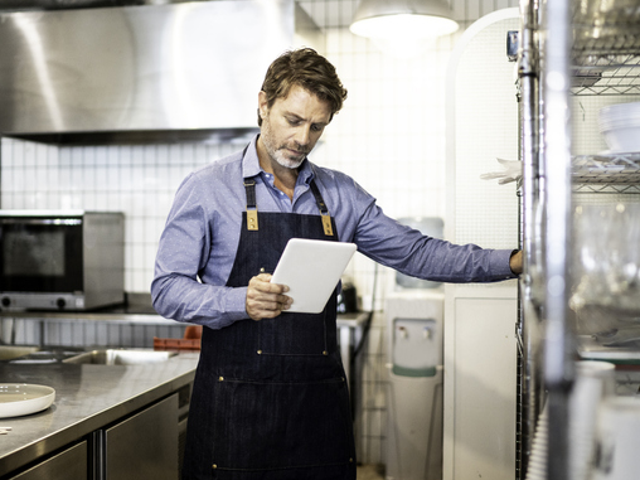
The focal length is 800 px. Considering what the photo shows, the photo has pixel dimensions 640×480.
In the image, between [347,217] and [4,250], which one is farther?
[4,250]

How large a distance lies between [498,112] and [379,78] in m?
1.72

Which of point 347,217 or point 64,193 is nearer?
point 347,217

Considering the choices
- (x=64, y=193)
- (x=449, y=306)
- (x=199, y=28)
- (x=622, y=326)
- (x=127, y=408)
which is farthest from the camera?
(x=64, y=193)

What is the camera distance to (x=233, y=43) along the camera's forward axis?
154 inches

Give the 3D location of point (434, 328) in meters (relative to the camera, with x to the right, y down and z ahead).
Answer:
(0.57, 0.44, 4.01)

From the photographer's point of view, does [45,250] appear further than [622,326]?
Yes

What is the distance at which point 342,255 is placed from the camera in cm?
182

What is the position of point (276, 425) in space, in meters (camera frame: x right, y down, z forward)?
(-0.11, 0.45, 1.96)

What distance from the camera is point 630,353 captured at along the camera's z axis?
122 cm

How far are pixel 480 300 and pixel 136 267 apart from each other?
7.89 feet

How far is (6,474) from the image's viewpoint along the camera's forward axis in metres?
1.66

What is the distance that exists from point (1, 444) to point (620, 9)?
146cm

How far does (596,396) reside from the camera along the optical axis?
41.1 inches

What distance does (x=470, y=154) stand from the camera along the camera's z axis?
2797 mm

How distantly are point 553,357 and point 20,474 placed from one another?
1263 millimetres

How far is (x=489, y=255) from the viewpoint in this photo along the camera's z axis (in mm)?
1991

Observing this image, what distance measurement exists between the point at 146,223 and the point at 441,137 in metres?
1.74

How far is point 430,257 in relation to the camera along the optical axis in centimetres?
215

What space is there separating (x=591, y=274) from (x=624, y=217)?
9 centimetres

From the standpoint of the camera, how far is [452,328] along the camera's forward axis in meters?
2.81

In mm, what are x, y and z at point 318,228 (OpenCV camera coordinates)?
(-5, -30, 2095)

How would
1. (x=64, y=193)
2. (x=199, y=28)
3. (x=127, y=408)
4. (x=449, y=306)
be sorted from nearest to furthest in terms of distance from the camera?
(x=127, y=408) < (x=449, y=306) < (x=199, y=28) < (x=64, y=193)
